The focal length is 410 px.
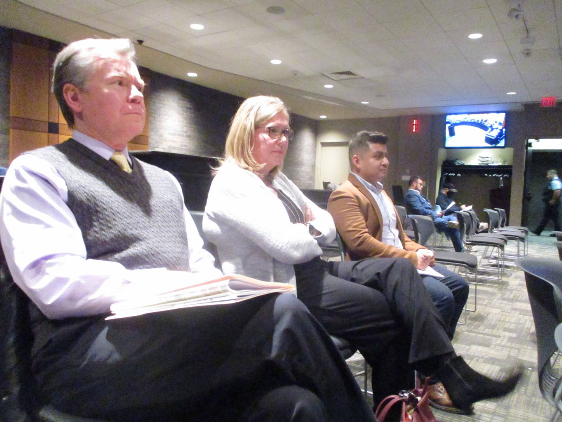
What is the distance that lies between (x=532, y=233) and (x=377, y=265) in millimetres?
10558

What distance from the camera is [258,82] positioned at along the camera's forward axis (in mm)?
7992

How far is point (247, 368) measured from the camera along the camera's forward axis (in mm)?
809

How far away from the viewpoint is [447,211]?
22.2 ft

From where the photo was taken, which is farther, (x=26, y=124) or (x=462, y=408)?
(x=26, y=124)

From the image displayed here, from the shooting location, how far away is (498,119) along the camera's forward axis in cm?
969

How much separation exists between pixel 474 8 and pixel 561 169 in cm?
784

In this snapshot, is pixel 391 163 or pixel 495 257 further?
pixel 391 163

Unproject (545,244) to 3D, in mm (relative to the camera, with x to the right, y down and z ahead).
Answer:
(5300, 677, 8180)

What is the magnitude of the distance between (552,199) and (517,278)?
588 centimetres

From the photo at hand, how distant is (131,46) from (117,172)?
1.28 feet

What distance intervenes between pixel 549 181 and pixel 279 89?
6889 millimetres

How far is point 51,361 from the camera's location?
769 mm

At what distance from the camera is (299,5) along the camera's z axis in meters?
4.51

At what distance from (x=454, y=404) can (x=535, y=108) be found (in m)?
10.0

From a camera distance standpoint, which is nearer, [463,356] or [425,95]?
[463,356]

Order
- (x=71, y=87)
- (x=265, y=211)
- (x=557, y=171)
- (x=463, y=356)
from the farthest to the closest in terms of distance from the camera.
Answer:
(x=557, y=171), (x=463, y=356), (x=265, y=211), (x=71, y=87)

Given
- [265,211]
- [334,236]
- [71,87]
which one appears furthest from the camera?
[334,236]

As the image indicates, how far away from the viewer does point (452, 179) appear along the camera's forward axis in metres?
11.1

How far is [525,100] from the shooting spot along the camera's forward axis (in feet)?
28.8

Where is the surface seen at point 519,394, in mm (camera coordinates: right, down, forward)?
(1186, 912, 2027)

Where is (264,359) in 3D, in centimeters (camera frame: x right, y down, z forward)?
(-3, 29, 81)

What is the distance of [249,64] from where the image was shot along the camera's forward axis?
680cm
